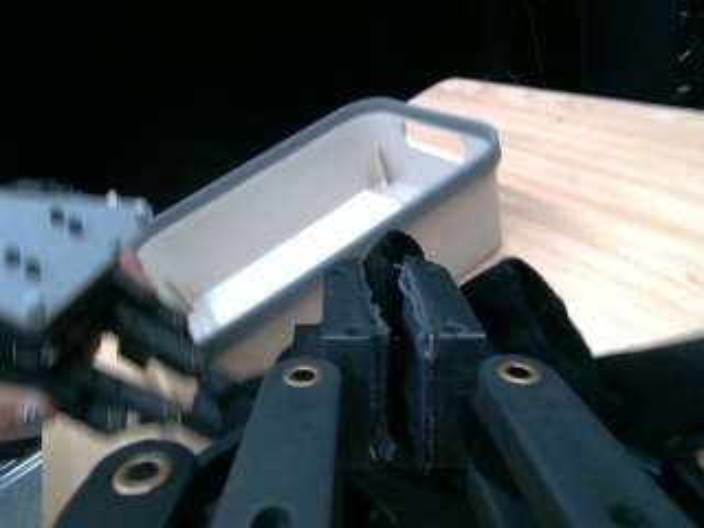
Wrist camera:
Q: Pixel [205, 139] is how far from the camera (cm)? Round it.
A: roughly 97 centimetres
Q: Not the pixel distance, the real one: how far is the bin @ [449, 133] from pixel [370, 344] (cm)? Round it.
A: roughly 31 centimetres
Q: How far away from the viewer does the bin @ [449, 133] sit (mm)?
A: roughly 364 millimetres
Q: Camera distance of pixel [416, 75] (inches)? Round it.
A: roughly 48 inches
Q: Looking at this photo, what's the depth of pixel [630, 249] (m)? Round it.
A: roughly 0.32 metres
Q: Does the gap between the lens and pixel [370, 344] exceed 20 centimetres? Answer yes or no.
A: no
